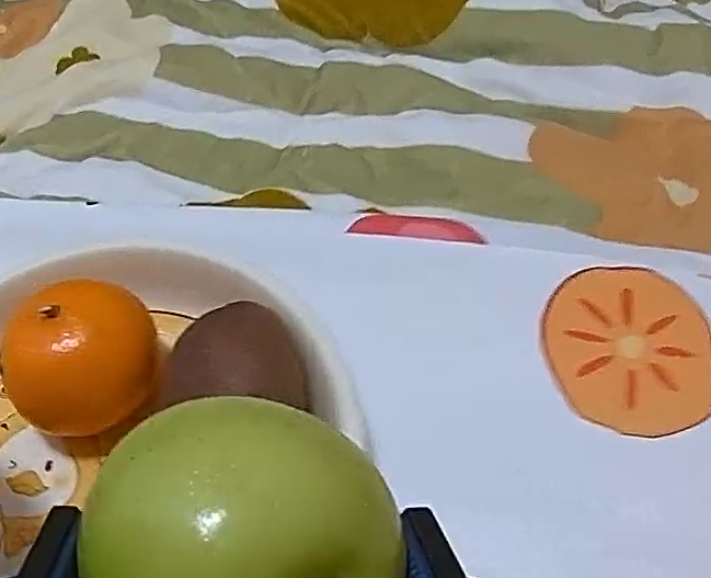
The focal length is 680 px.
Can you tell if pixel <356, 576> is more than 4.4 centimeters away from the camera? Yep
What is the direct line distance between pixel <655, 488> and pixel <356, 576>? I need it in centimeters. 17.8 centimeters
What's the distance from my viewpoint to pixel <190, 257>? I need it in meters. 0.261 meters
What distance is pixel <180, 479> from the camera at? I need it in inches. 3.5 inches
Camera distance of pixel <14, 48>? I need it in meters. 0.814 meters
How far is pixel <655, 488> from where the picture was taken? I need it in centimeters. 22.4 centimeters
